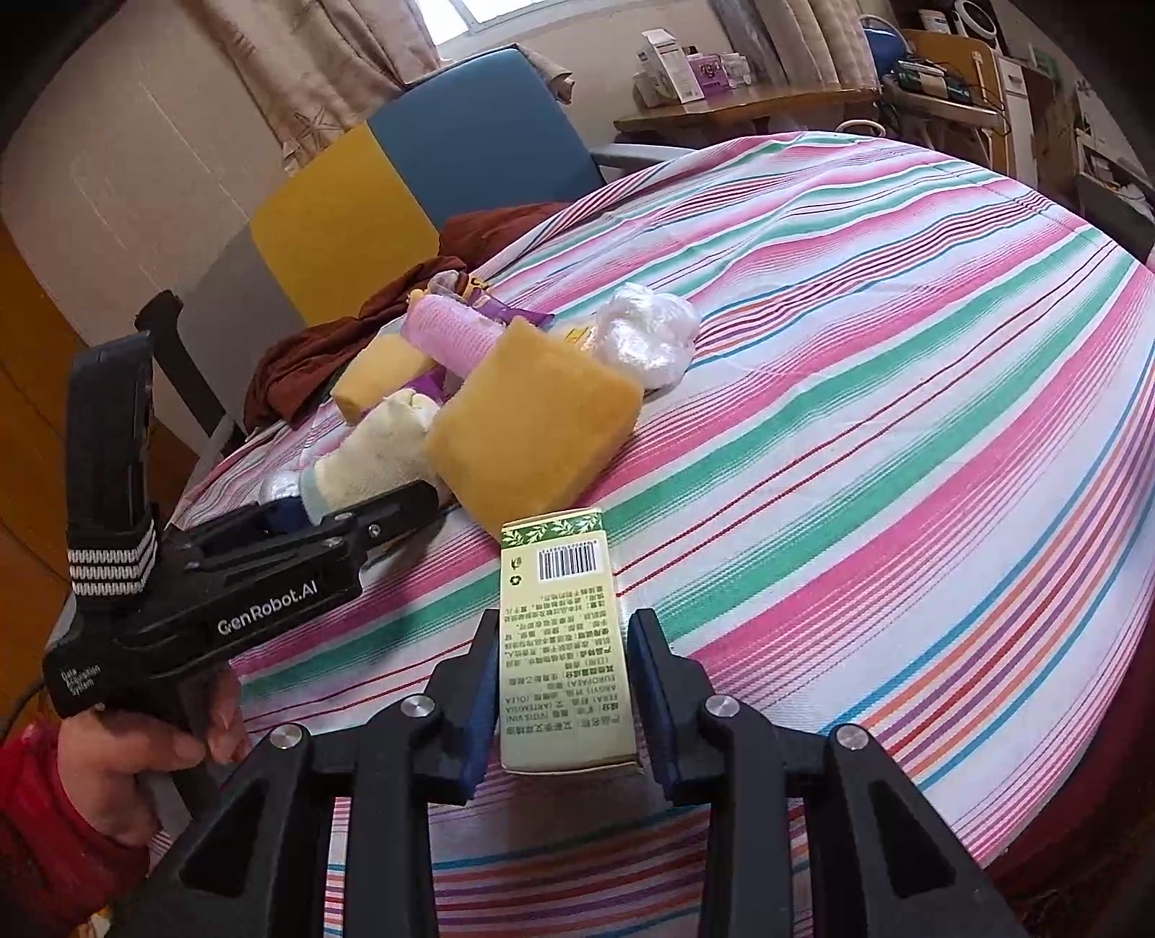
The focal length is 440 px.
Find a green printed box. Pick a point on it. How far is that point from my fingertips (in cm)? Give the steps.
Where the fingertips would meet: at (570, 625), depth ≈ 12.9 cm
Green printed box: at (564, 614), depth ≈ 10.6 cm
Forward = object depth - fingertip depth = 10.6 - 12.9 = -2.3 cm
Right of the fingertips ≈ -0.2 cm
Down from the fingertips ≈ -0.9 cm
Straight-line distance = sqrt(forward^2 + right^2 + down^2) = sqrt((-2.3)^2 + (-0.2)^2 + (-0.9)^2) = 2.5 cm
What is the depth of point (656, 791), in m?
0.095
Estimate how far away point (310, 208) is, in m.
0.713
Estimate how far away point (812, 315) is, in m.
0.174
